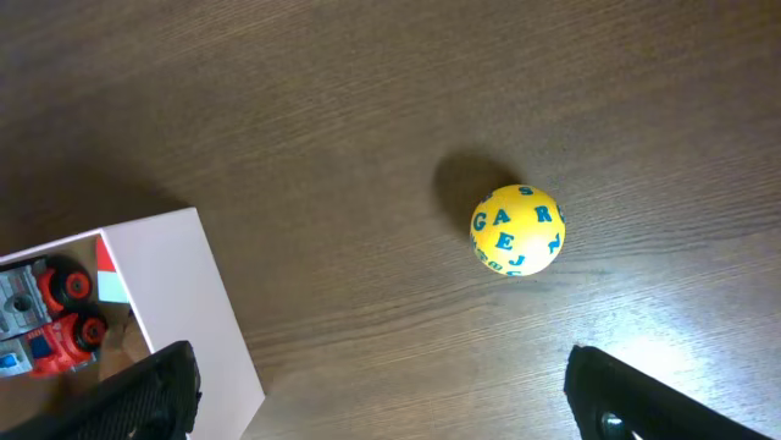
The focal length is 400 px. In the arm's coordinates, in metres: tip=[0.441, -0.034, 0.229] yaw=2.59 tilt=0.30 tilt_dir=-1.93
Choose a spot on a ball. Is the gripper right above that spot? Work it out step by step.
Ball: at (516, 236)
Going straight down, the gripper lands at: (406, 223)
Error right in the image ≈ 0.074 m
Error up in the image ≈ 0.002 m
Image right, in the arm's axes = (cos(yaw), sin(yaw)) = (cos(2.59), sin(2.59)) = (-0.852, 0.524)
Image up, in the arm's axes = (-sin(yaw), cos(yaw)) = (-0.524, -0.852)
Move = error right × image right + error up × image up = 0.074 × (-0.852, 0.524) + 0.002 × (-0.524, -0.852) = (-0.064, 0.037) m
Goal = tip + move = (0.441, -0.034) + (-0.064, 0.037) = (0.377, 0.003) m
Distance to move = √((-0.064)² + 0.037²) = 0.074 m
Lined up (within 0.02 m)? 0.074 ≥ 0.02, so no
